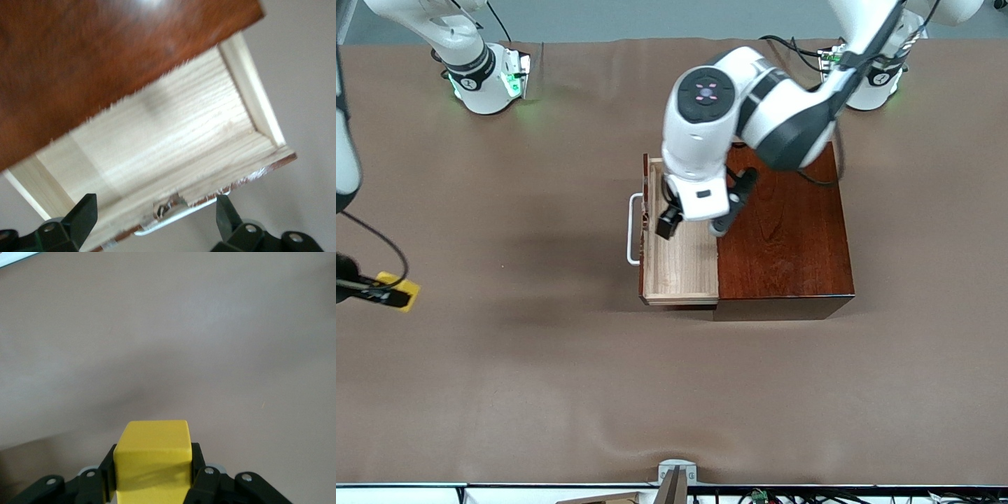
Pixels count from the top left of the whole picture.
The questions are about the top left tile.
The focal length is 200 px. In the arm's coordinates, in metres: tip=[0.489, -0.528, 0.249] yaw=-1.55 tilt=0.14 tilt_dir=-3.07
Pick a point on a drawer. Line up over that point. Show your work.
Drawer: pixel (173, 152)
Spot straight below the gripper: (162, 148)
Error right in the image ≈ 0.017 m
Error up in the image ≈ -0.005 m
Image right, in the arm's axes = (cos(yaw), sin(yaw)) = (cos(-1.55), sin(-1.55)) = (0.021, -1.000)
Image up, in the arm's axes = (-sin(yaw), cos(yaw)) = (1.000, 0.021)
Move = error right × image right + error up × image up = 0.017 × (0.021, -1.000) + (-0.005) × (1.000, 0.021) = (-0.005, -0.017) m
Goal = tip + move = (0.489, -0.528) + (-0.005, -0.017) = (0.484, -0.545) m
Length of the move = √((-0.005)² + (-0.017)²) = 0.018 m
Lined up to begin with (within 0.02 m)? 0.018 < 0.02, so yes
